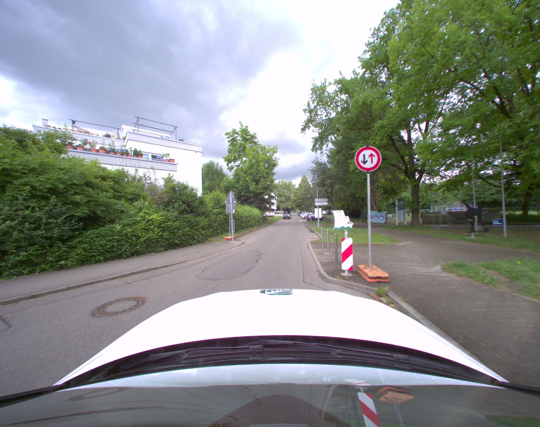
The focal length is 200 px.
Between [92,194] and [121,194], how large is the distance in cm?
130

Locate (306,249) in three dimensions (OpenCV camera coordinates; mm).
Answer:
(1462, 1637, 9035)

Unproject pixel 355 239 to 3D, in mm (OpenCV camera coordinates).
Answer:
(4842, 1561, 11926)

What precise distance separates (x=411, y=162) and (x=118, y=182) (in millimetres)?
24194

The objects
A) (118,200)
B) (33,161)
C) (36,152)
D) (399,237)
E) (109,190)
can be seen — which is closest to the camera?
(33,161)

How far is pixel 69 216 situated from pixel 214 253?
182 inches

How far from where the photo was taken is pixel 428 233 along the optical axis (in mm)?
15712

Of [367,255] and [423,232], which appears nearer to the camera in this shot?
[367,255]

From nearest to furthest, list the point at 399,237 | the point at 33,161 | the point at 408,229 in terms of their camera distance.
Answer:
the point at 33,161 < the point at 399,237 < the point at 408,229

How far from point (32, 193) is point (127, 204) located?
276 centimetres

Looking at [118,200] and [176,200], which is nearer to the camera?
[118,200]

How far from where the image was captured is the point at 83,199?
630cm

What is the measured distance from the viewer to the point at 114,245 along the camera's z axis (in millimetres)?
6799

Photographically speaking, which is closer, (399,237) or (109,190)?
(109,190)

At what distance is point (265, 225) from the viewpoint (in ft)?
91.1

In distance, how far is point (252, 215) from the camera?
21859 millimetres

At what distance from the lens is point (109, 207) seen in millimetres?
7124

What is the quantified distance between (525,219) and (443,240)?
72.5ft

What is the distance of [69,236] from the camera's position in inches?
235

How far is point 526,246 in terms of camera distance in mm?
9375

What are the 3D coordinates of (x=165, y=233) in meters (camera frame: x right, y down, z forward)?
(-4.70, 0.89, 8.73)

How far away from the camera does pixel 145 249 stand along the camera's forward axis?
317 inches

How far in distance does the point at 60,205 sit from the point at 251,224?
15266mm
